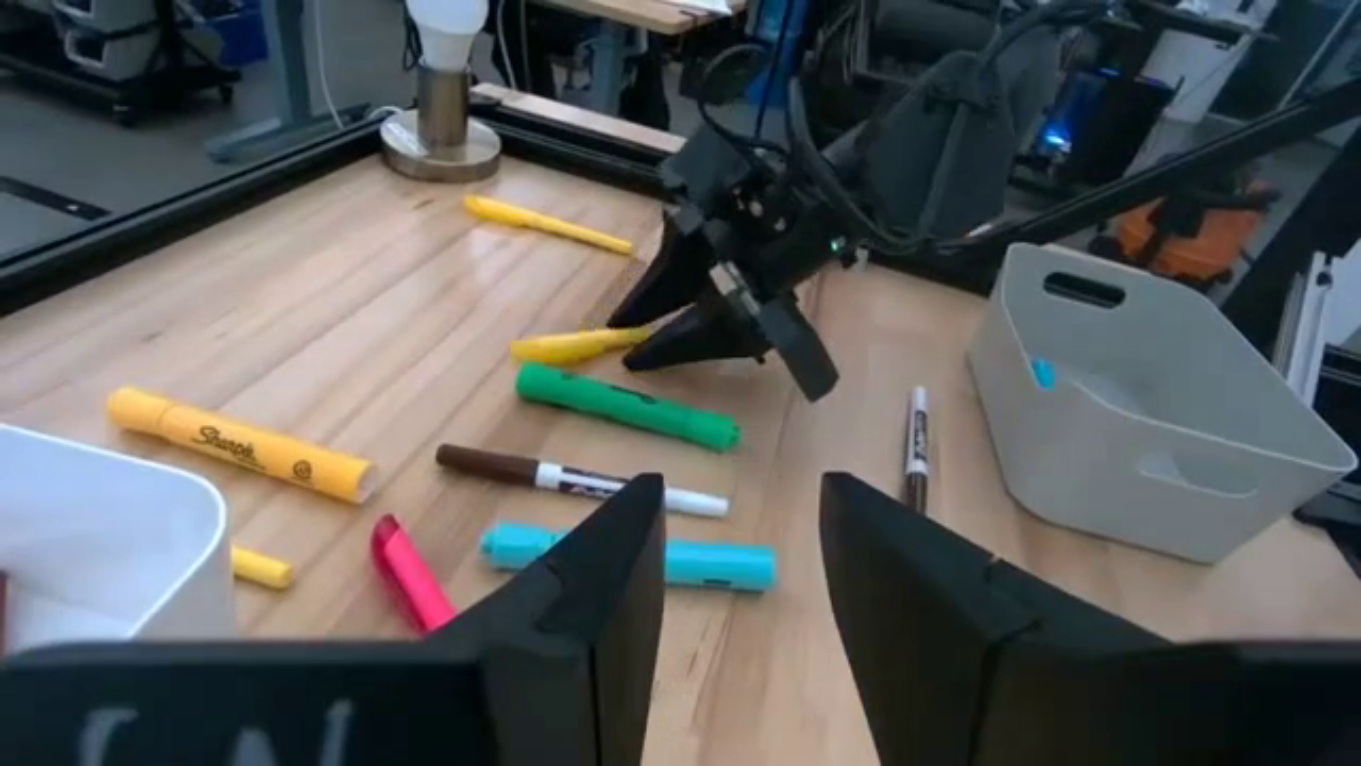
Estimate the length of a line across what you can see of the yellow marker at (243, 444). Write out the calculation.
Actual size ~ 12.3 cm
Edge pixels: (107, 402), (371, 485)
Size in the image = sqrt((371 - 107)**2 + (485 - 402)**2) = 277 px
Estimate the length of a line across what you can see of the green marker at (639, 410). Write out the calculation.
Actual size ~ 12.1 cm
Edge pixels: (517, 377), (739, 437)
Size in the image = sqrt((739 - 517)**2 + (437 - 377)**2) = 230 px
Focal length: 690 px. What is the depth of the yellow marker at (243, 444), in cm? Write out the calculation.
Depth = focal length * actual size / size in the image = 690 * 12.3 / 277 = 30.6 cm
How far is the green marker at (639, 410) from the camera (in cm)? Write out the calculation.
Depth = focal length * actual size / size in the image = 690 * 12.1 / 230 = 36.3 cm
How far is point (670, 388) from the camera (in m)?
0.405
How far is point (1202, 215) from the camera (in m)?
2.951
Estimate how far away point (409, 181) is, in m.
0.553
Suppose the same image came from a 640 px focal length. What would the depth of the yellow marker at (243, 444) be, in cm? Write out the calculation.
Depth = focal length * actual size / size in the image = 640 * 12.3 / 277 = 28.4 cm
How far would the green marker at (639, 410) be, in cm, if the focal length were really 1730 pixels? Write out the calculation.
Depth = focal length * actual size / size in the image = 1730 * 12.1 / 230 = 91.0 cm
